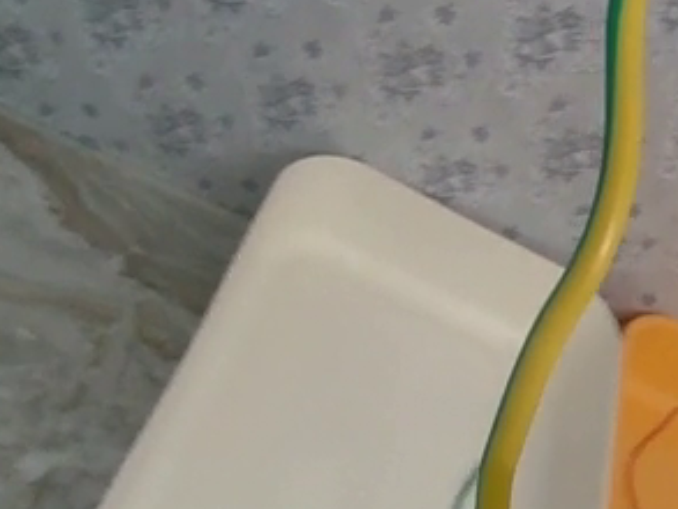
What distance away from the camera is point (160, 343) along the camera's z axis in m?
0.571

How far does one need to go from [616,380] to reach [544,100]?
0.623 ft

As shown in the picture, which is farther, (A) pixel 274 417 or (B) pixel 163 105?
(B) pixel 163 105

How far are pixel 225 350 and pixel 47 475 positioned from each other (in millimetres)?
125

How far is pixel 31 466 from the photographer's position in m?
0.501

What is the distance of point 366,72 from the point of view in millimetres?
564

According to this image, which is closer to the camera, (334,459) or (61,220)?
(334,459)

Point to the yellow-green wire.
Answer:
(591, 246)

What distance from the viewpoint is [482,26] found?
20.41 inches

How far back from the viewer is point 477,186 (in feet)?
1.981

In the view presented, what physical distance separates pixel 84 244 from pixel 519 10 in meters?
0.303

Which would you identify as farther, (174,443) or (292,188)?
(292,188)

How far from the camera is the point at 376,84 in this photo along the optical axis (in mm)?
567

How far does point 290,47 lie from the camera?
0.564 meters

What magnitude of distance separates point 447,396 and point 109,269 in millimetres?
233

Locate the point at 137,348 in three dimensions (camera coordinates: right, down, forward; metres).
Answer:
(-0.117, 0.056, 0.564)

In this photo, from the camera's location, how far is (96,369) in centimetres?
54.6

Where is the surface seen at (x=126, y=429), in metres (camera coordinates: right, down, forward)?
(-0.117, 0.097, 0.530)
